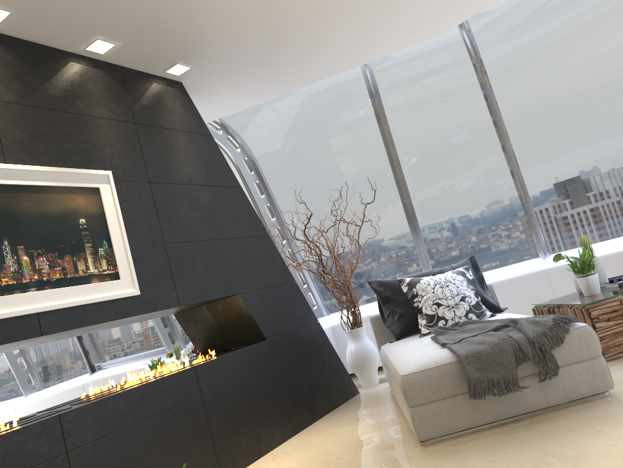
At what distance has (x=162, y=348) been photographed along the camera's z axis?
12.6 ft

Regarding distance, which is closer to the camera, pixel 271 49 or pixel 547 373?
pixel 547 373

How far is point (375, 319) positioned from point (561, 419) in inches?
87.1

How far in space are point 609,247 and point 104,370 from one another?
4.71 m

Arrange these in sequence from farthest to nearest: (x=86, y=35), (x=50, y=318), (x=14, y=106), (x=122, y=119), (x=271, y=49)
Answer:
(x=271, y=49), (x=122, y=119), (x=86, y=35), (x=14, y=106), (x=50, y=318)

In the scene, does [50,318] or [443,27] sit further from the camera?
[443,27]

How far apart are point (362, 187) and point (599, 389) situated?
3679mm

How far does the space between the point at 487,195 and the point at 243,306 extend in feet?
10.9

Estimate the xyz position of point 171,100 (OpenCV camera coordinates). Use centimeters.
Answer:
(-107, -102, 413)

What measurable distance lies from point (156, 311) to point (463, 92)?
4142 millimetres

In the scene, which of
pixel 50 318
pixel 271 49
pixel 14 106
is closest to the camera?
pixel 50 318

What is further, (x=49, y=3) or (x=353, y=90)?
(x=353, y=90)

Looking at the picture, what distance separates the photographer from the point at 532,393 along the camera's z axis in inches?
120

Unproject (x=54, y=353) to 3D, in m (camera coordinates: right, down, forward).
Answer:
(-1.52, 0.70, 3.18)

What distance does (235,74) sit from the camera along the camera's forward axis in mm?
4425

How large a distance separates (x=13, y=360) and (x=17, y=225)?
2.51ft

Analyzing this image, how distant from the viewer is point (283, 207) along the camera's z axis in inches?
254

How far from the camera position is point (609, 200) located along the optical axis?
18.1 feet

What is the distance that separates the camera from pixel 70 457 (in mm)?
2705

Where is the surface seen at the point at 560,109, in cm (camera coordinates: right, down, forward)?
(253, -126, 548)

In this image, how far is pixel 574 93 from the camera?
5.35 meters

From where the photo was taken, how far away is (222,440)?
356cm

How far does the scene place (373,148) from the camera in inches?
242
